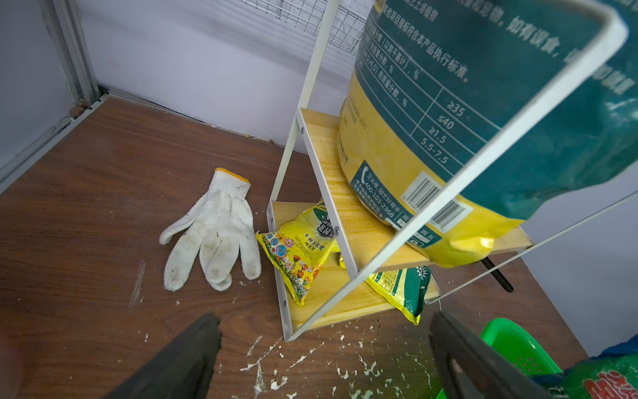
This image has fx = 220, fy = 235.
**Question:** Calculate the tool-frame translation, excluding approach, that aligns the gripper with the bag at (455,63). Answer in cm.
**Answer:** Go 6.8 cm to the right and 9.3 cm up.

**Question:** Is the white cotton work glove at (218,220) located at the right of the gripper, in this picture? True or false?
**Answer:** false

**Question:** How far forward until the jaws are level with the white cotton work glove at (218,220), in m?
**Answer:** Approx. 0.234 m.

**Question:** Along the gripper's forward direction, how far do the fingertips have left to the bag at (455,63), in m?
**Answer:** Estimated 0.068 m.

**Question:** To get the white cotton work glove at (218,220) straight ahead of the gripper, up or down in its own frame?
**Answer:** The gripper should go down.

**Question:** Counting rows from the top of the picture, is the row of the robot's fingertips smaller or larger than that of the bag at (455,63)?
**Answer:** The row number is larger for the robot's fingertips.

